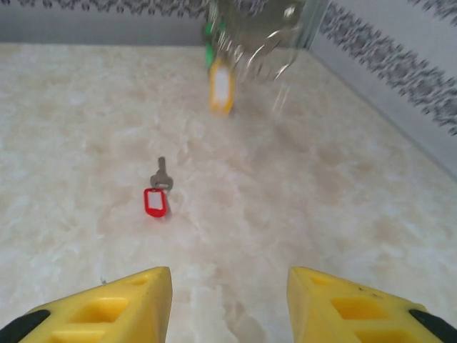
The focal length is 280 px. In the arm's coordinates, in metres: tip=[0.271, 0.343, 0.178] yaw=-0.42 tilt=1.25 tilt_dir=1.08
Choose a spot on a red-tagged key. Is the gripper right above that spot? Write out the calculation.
Red-tagged key: pixel (158, 196)
Going straight down, the gripper lands: below the image
Error right in the image ≈ -0.046 m
Error up in the image ≈ 0.157 m
Image right, in the arm's axes = (cos(yaw), sin(yaw)) = (cos(-0.42), sin(-0.42)) = (0.913, -0.408)
Image up, in the arm's axes = (-sin(yaw), cos(yaw)) = (0.408, 0.913)
Move = error right × image right + error up × image up = -0.046 × (0.913, -0.408) + 0.157 × (0.408, 0.913) = (0.022, 0.162) m
Goal = tip + move = (0.271, 0.343) + (0.022, 0.162) = (0.293, 0.505) m
Length of the move = √(0.022² + 0.162²) = 0.163 m
Lined up (within 0.02 m)? 0.163 ≥ 0.02, so no
